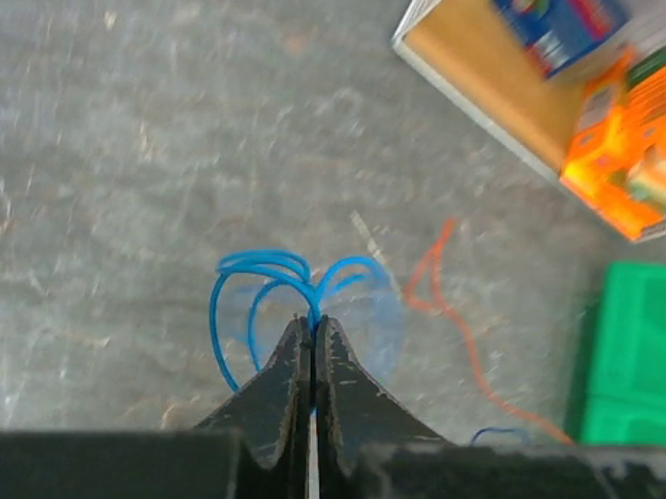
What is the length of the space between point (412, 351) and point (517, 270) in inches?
5.10

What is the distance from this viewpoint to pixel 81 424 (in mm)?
288

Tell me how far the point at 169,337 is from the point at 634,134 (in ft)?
1.334

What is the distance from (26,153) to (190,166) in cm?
9.2

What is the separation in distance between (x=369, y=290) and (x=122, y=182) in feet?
0.572

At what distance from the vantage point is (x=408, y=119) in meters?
0.453

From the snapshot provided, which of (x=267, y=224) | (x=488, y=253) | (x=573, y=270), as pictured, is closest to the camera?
(x=267, y=224)

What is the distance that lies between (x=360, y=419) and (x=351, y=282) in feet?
1.000

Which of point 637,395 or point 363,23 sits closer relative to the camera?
point 637,395

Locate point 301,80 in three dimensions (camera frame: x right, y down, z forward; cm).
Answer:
(-2.3, -12.2, 41.3)

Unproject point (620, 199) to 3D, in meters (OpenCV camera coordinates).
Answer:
(0.253, -0.044, 0.504)

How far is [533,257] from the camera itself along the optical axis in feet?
1.569

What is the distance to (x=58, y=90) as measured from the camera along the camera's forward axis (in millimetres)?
329

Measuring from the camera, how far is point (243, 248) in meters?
0.357

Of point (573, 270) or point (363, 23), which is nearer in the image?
point (363, 23)

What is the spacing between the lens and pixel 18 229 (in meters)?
0.299

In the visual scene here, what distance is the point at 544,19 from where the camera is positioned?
0.496m

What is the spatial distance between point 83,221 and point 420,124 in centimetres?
26.7

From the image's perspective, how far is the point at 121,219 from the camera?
32.6cm

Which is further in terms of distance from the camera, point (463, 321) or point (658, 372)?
point (658, 372)

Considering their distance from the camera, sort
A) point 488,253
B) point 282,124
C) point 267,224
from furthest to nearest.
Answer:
point 488,253 → point 282,124 → point 267,224

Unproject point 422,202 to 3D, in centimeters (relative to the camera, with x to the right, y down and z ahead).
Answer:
(6.8, -3.6, 43.7)

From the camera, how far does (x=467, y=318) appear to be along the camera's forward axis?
16.86 inches
